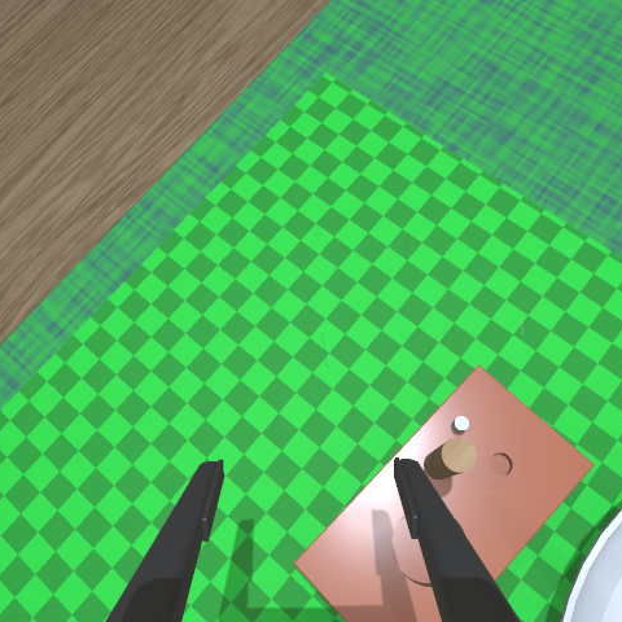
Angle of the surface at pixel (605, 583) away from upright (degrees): 61°
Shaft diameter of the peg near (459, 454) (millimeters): 10 mm
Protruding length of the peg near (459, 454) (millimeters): 45 mm
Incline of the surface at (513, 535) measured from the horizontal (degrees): 0°
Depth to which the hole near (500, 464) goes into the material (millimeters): 4 mm
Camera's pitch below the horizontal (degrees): 71°
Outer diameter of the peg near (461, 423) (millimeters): 5 mm
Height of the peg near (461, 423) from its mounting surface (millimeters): 8 mm
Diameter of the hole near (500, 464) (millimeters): 8 mm
